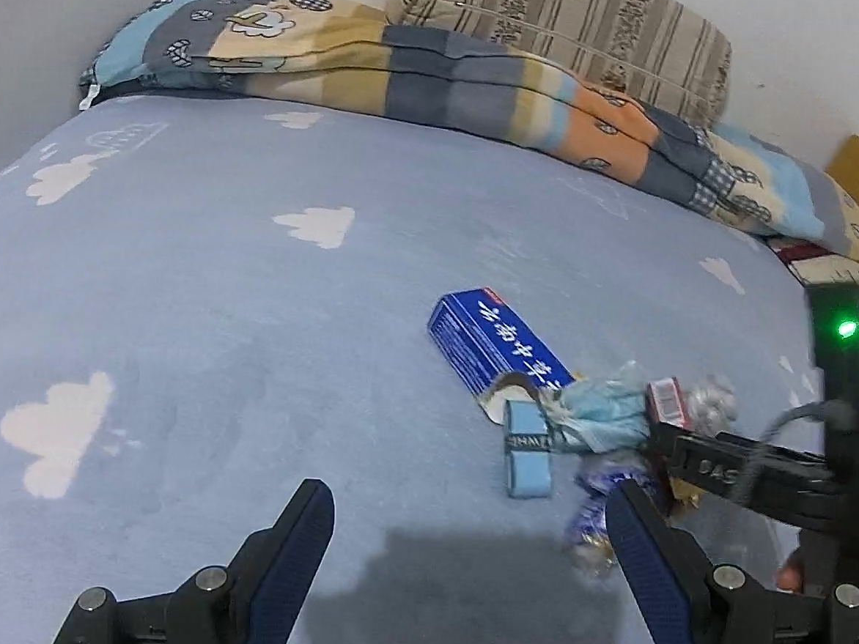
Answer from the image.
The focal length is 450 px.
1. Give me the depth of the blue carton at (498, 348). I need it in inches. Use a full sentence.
The distance from the camera to the blue carton at (498, 348) is 11.7in.
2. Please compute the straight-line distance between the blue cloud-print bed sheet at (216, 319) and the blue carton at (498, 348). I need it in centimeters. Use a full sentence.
Measured in 3D, the distance from the blue cloud-print bed sheet at (216, 319) to the blue carton at (498, 348) is 20.4cm.
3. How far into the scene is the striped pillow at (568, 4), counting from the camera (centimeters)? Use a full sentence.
In this image, the depth of the striped pillow at (568, 4) is roughly 69.2cm.
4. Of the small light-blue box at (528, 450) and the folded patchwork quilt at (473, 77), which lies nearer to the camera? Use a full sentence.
Looking at the small light-blue box at (528, 450) and the folded patchwork quilt at (473, 77), the camera sits closer to the small light-blue box.
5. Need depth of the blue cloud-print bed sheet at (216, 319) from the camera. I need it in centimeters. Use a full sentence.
Looking through the camera, the blue cloud-print bed sheet at (216, 319) is about 28.9cm away.
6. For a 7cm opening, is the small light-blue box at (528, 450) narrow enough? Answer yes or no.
Yes
